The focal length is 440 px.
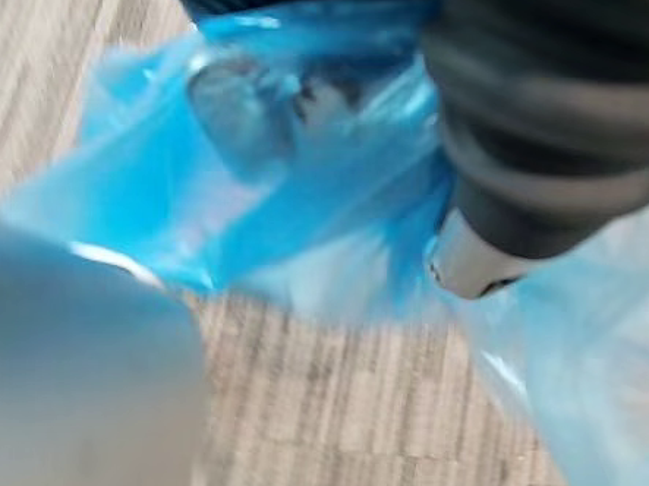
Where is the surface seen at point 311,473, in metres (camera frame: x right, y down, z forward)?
(-0.016, 0.306, 0.586)

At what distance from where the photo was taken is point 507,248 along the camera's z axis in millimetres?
71

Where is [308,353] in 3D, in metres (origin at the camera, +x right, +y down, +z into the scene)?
(-0.020, 0.150, 0.601)

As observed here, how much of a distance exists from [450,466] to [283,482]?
0.262 metres

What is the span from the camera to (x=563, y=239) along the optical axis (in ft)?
0.205

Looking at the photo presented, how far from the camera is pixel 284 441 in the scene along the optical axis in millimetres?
579

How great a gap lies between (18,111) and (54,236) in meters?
0.524

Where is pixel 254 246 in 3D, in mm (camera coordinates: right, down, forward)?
(-15, 1, 97)

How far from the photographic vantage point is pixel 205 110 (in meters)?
0.085

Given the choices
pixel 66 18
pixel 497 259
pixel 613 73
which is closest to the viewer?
pixel 613 73

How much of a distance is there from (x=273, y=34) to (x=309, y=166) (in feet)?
0.078

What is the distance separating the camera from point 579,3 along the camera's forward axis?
40 millimetres

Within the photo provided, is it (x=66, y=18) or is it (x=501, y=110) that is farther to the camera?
(x=66, y=18)

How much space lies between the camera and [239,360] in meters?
0.571

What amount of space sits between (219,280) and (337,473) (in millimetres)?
577

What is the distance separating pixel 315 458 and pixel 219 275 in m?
0.558

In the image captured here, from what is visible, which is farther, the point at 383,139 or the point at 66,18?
the point at 66,18

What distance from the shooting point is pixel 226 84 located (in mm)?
83

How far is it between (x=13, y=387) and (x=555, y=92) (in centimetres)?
17.7

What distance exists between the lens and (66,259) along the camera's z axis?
18.4cm

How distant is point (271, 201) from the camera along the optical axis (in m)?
0.096

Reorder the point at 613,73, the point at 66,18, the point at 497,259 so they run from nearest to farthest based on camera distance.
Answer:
the point at 613,73
the point at 497,259
the point at 66,18
